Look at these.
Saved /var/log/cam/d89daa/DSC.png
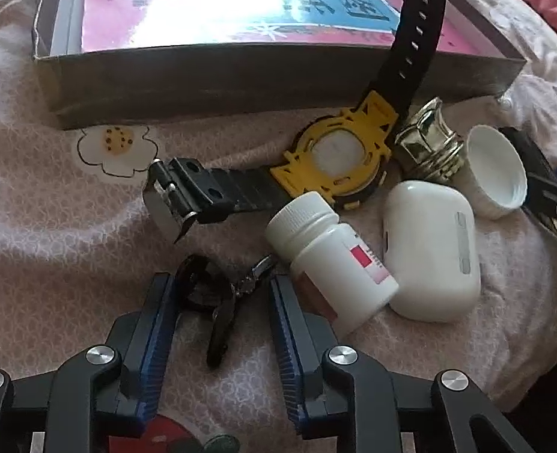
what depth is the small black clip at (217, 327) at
111 mm.
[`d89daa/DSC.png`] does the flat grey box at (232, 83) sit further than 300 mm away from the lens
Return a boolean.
False
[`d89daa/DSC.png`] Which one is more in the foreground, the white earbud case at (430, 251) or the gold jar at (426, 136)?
The white earbud case.
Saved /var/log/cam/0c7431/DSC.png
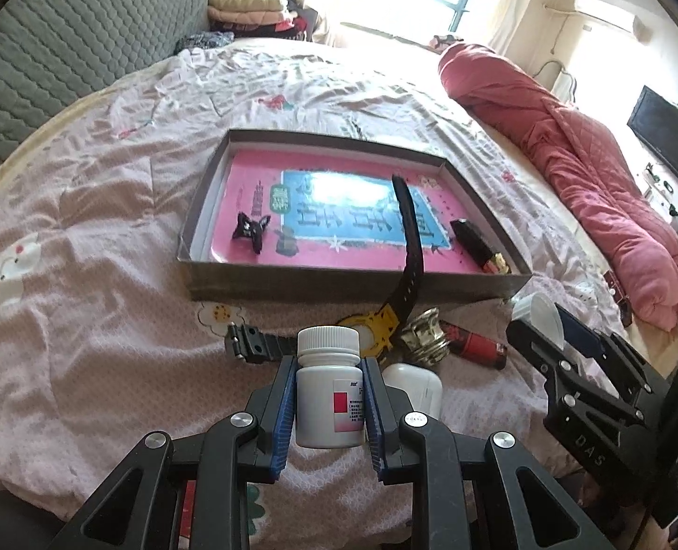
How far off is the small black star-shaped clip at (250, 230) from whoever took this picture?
217 mm.
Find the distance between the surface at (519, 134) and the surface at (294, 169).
915 mm.
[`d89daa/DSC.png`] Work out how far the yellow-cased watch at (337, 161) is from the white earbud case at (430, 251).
55 mm.
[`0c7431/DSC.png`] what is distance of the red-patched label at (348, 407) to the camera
93 mm.
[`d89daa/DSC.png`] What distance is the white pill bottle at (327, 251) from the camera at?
119 mm.
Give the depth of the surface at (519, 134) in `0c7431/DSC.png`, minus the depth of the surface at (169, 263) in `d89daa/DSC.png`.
670 mm.
